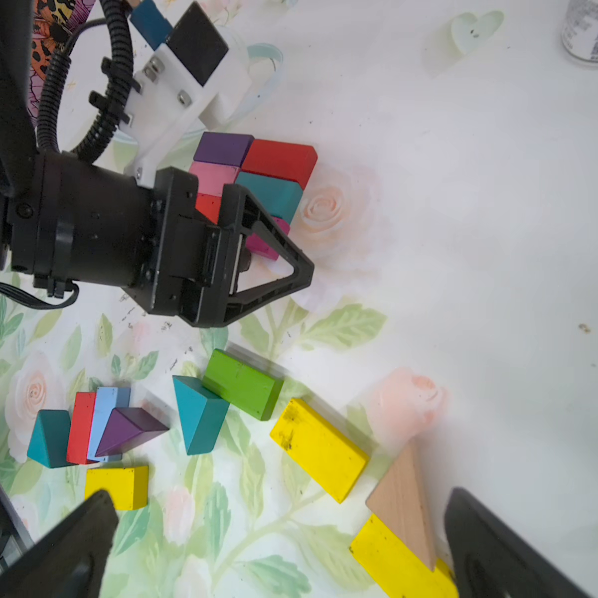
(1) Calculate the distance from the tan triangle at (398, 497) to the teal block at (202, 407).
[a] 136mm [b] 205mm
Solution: a
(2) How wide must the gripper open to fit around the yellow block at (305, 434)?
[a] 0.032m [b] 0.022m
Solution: a
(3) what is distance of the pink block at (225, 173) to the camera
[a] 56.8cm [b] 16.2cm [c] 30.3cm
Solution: c
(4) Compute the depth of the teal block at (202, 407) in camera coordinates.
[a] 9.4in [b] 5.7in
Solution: a
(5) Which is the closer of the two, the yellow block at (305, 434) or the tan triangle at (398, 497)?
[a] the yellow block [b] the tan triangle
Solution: b
